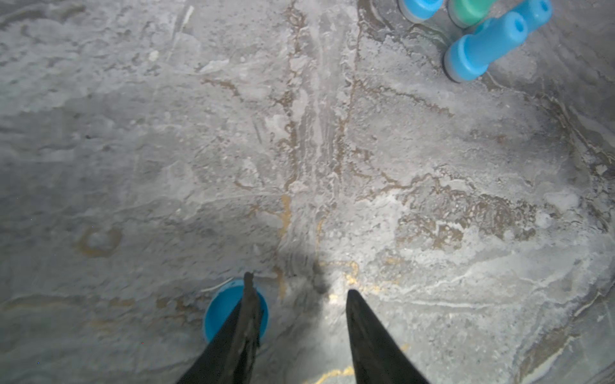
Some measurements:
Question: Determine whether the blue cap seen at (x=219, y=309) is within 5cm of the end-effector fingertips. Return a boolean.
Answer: true

